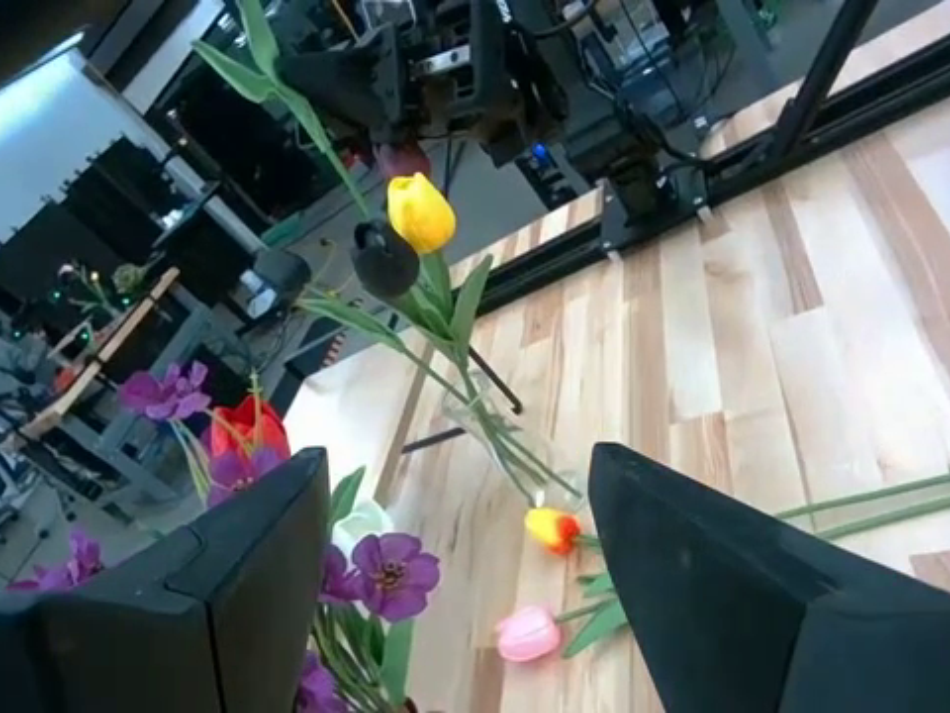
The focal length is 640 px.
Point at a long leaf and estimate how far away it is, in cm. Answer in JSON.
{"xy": [250, 82], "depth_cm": 36.6}
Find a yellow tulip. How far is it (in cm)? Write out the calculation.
Pixel: (422, 214)
Edge pixels: (390, 181), (446, 242)
Apparent size = √((446 - 390)² + (242 - 181)²) = 83 px
Actual size ≈ 4.7 cm
Distance = focal length × actual size / apparent size = 640 × 4.7 / 83 = 36.2 cm
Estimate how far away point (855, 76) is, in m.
0.653
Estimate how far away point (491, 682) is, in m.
0.473
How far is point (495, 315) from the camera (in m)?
0.855
